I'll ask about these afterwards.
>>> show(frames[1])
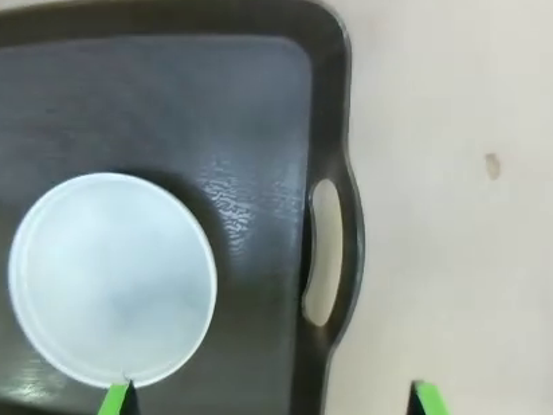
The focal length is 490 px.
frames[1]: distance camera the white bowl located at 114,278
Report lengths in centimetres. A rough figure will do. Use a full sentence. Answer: The white bowl located at 114,278 has a depth from the camera of 27 centimeters.
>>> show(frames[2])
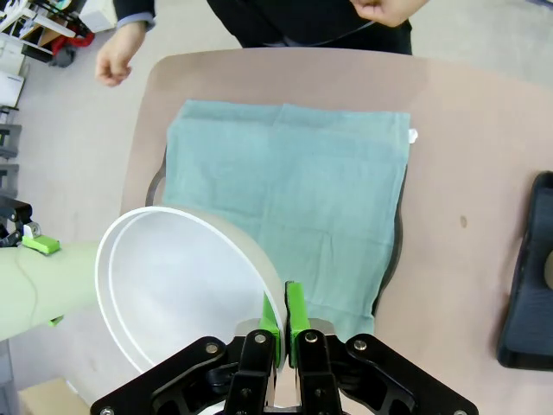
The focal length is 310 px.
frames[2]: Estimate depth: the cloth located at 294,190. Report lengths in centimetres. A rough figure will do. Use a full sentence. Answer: The cloth located at 294,190 is at a depth of 46 centimeters.
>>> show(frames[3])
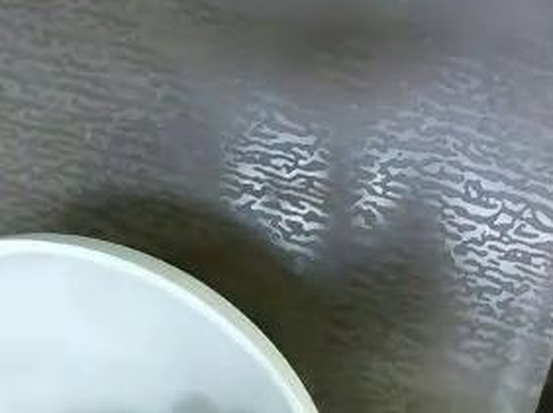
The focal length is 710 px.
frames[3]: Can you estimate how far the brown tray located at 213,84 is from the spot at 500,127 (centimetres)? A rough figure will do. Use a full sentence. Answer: The real-world distance between the spot at 500,127 and the brown tray located at 213,84 is approximately 7 centimeters.
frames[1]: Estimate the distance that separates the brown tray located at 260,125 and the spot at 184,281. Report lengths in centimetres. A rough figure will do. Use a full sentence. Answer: The vector from the brown tray located at 260,125 to the spot at 184,281 has a length of 10 centimeters.
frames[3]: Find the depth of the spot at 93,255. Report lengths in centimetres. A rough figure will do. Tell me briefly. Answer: The depth of the spot at 93,255 is 12 centimeters.
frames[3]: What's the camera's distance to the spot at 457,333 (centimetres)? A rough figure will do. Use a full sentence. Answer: The camera is separated from the spot at 457,333 by 17 centimeters.
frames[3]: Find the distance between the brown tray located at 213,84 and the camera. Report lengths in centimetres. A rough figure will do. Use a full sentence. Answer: From the look of it, the brown tray located at 213,84 is 17 centimeters from the camera.
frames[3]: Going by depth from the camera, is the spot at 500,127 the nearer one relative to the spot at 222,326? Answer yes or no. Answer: No
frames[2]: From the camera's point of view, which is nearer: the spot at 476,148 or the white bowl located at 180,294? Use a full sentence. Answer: The spot at 476,148 and the white bowl located at 180,294 differ in depth, and the closer of them is the white bowl located at 180,294.
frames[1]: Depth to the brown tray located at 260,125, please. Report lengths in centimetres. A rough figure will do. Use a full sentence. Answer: In camera coordinates, the brown tray located at 260,125 has a depth of 28 centimeters.
